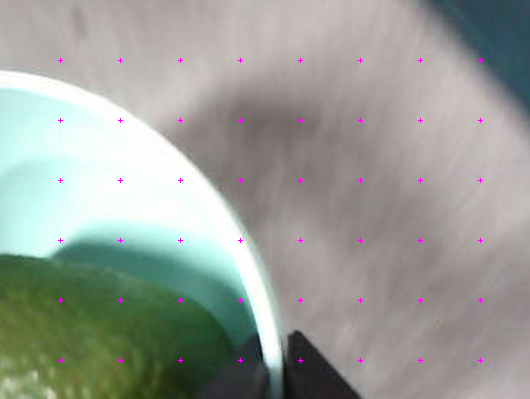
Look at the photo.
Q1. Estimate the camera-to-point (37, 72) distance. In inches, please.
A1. Approximately 9 in

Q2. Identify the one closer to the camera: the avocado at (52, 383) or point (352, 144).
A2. The avocado at (52, 383)

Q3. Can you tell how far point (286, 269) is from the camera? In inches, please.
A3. Approximately 8 in

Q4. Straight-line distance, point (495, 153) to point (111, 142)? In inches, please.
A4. Approximately 4 in

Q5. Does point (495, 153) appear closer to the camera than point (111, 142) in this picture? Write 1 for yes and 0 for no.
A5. 0

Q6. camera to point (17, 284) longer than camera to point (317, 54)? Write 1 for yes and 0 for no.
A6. 0

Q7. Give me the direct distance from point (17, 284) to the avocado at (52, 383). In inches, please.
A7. Approximately 1 in

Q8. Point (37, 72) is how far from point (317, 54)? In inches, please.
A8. Approximately 4 in

